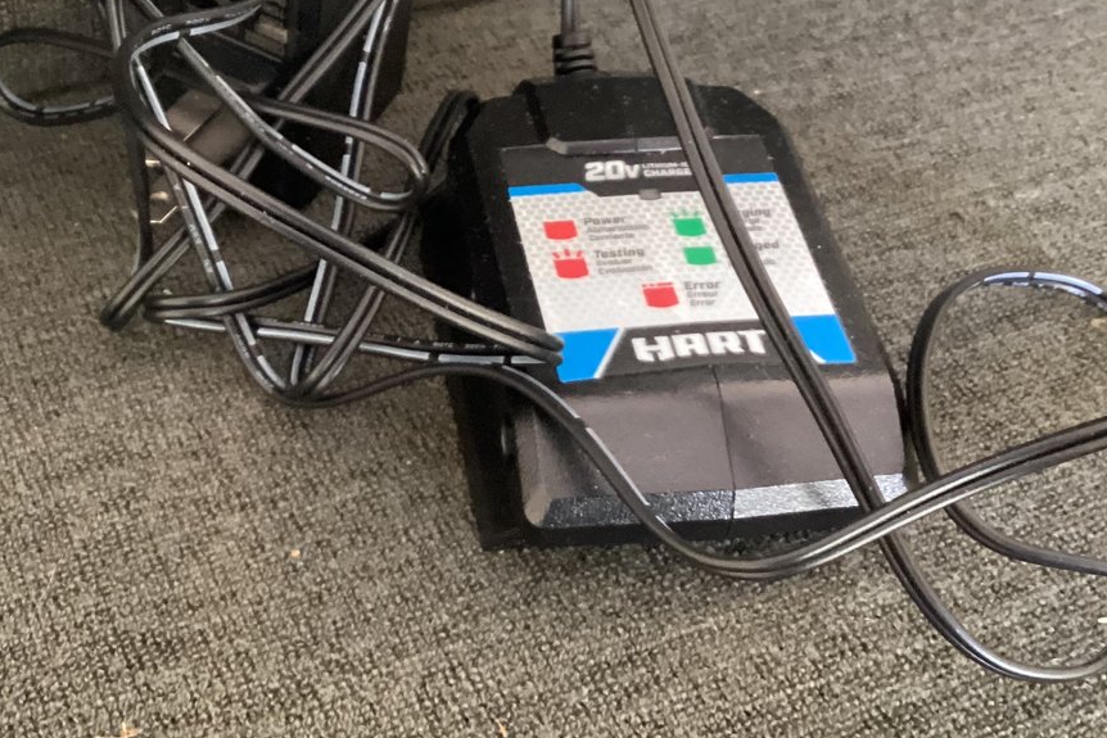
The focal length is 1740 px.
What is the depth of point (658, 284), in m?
0.28
